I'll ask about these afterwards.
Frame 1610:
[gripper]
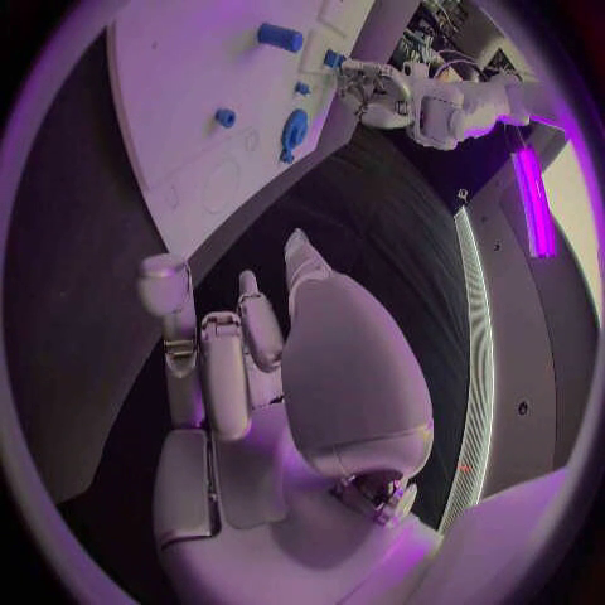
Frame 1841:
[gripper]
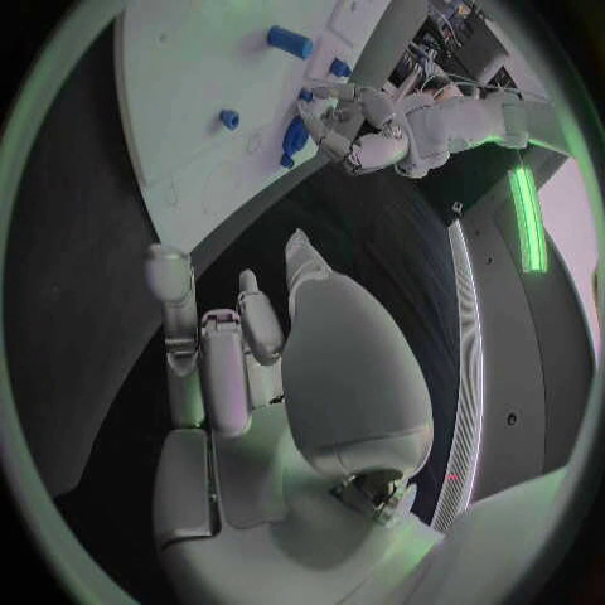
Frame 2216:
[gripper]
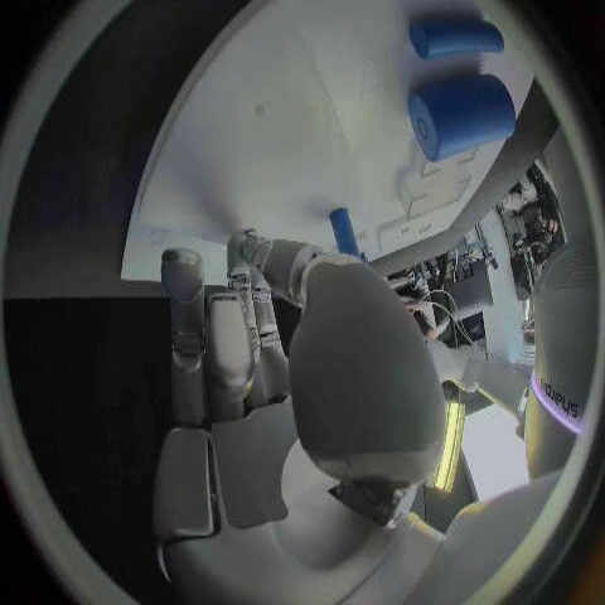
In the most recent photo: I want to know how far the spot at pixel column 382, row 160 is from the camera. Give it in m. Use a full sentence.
The spot at pixel column 382, row 160 sits 0.092 m from the camera.
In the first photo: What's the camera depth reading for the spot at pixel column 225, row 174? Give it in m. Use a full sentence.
The depth of the spot at pixel column 225, row 174 is 0.178 m.
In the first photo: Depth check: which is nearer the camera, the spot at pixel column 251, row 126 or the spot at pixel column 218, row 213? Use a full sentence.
Of the spot at pixel column 251, row 126 and the spot at pixel column 218, row 213, the lower depth value goes to the spot at pixel column 251, row 126.
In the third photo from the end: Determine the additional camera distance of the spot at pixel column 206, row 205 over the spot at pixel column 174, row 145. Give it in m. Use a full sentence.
From the camera, the spot at pixel column 206, row 205 is more distant than the spot at pixel column 174, row 145 by 0.084 m.
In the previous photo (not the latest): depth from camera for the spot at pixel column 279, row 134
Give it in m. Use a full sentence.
The distance from the camera to the spot at pixel column 279, row 134 comes out to 0.203 m.
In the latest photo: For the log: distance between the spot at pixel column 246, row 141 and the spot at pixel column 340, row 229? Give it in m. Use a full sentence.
The estimated distance from the spot at pixel column 340, row 229 to the spot at pixel column 246, row 141 is 0.084 m.
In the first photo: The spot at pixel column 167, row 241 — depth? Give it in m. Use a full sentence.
Along the camera's viewing axis, the spot at pixel column 167, row 241 is 0.149 m out.
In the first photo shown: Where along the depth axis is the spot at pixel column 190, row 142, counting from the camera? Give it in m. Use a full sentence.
The range from the camera to the spot at pixel column 190, row 142 is 0.107 m.
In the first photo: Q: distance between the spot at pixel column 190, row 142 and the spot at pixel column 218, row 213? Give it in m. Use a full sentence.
The straight-line distance between the spot at pixel column 190, row 142 and the spot at pixel column 218, row 213 is 0.107 m.
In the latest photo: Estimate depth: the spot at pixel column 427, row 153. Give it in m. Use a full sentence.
The range from the camera to the spot at pixel column 427, row 153 is 0.066 m.
